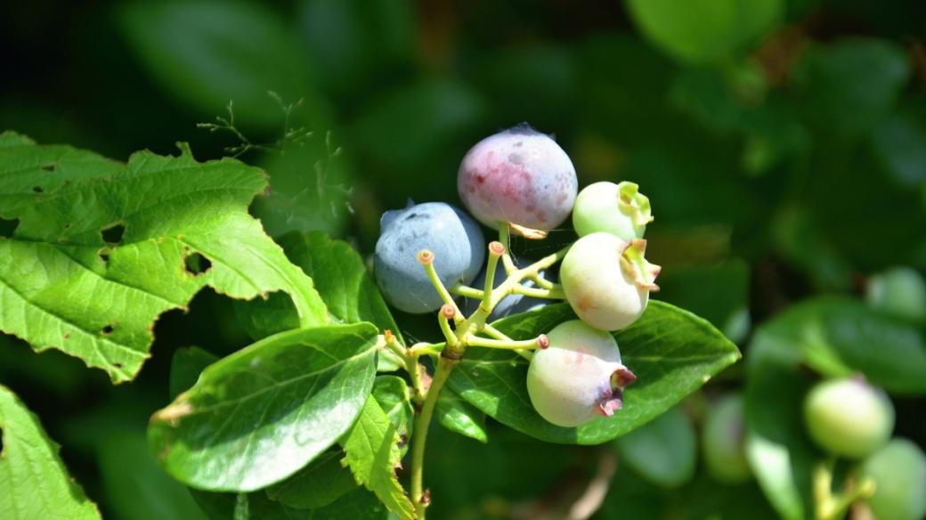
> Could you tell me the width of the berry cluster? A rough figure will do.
around 31 mm
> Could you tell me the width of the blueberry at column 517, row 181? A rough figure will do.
around 13 mm
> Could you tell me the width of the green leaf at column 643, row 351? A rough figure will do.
around 16 mm
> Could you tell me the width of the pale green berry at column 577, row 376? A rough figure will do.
around 11 mm
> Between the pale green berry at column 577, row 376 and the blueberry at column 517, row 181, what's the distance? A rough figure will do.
around 24 mm
